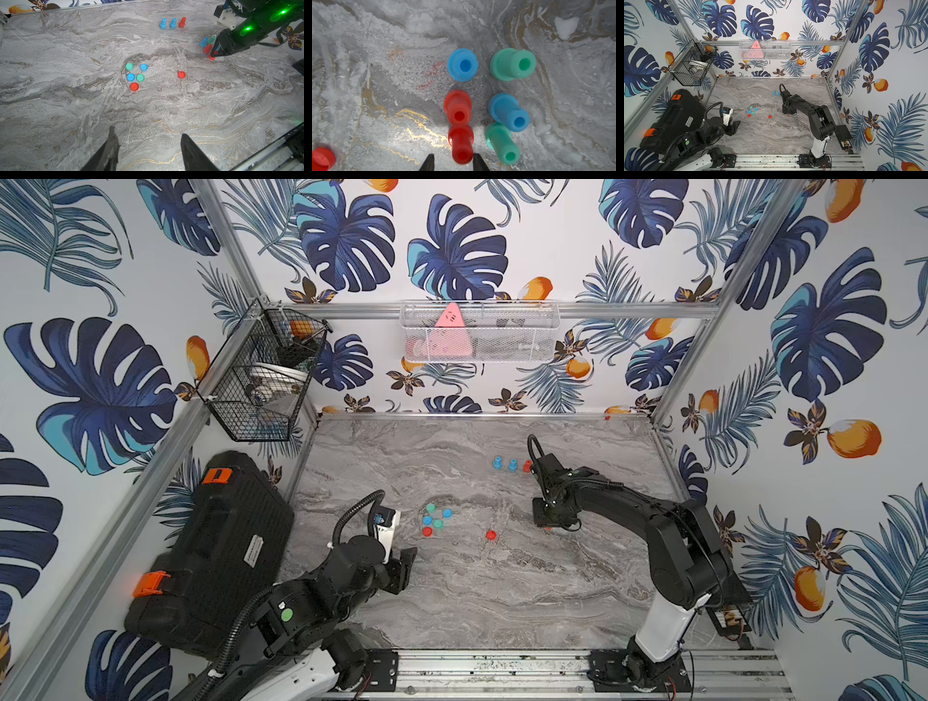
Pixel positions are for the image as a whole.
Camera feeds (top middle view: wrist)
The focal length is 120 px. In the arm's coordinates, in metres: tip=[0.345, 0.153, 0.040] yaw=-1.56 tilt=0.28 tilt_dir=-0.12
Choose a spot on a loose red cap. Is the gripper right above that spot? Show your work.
Loose red cap: pixel (319, 160)
Going straight down, the gripper lands at: (455, 161)
Gap right in the picture ~ -0.152 m
Gap up in the picture ~ -0.025 m
Picture right, in the arm's axes = (cos(yaw), sin(yaw)) = (cos(-1.56), sin(-1.56)) = (0.011, -1.000)
Picture up, in the arm's axes = (-sin(yaw), cos(yaw)) = (1.000, 0.011)
Move = gap right * picture right + gap up * picture up = -0.152 * (0.011, -1.000) + (-0.025) * (1.000, 0.011) = (-0.027, 0.152) m
Target = tip + move = (0.345, 0.153) + (-0.027, 0.152) = (0.318, 0.305) m
Distance to move = sqrt((-0.027)**2 + 0.152**2) = 0.154 m
Lined up (within 0.02 m)? 0.154 >= 0.02, so no
